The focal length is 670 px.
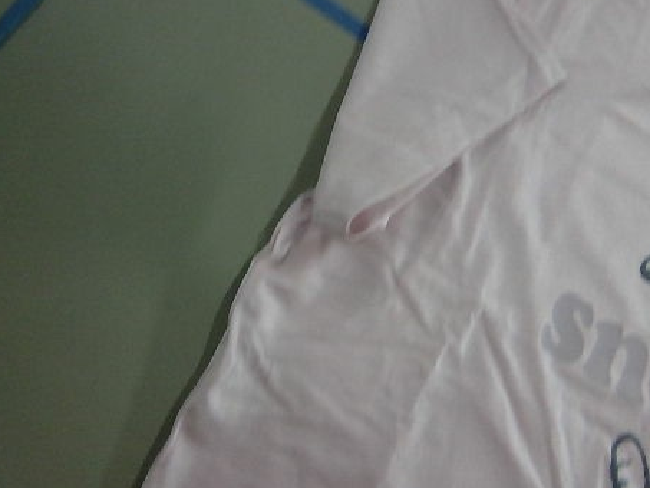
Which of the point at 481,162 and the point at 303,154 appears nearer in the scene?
the point at 303,154

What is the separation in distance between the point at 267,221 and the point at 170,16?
11.7 cm

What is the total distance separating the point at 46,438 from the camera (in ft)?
0.907

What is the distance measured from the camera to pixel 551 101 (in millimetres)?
380

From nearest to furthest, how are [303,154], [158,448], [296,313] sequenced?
[158,448]
[296,313]
[303,154]

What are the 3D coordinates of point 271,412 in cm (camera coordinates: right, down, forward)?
(-2.4, 7.5, 30.1)

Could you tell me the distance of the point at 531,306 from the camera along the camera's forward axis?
345 mm

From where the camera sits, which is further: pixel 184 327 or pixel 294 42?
pixel 294 42

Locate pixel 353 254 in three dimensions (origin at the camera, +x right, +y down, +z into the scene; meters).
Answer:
(0.014, 0.005, 0.328)

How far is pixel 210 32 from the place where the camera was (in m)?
0.338

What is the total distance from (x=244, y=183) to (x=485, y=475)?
0.591ft

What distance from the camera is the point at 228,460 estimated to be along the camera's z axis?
29.2 cm

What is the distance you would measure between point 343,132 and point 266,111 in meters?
0.041

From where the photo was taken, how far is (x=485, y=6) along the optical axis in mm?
385

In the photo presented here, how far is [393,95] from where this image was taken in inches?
14.00

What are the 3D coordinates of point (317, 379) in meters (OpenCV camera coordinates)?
(-0.003, 0.062, 0.309)

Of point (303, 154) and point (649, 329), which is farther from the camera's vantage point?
point (649, 329)

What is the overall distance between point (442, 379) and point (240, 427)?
0.099 m

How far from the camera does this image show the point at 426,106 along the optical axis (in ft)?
1.177

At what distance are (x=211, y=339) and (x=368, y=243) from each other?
0.294 ft

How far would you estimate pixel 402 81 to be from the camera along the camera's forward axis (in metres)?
0.359

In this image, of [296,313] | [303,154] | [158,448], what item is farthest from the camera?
[303,154]

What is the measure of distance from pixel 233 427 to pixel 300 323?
55mm
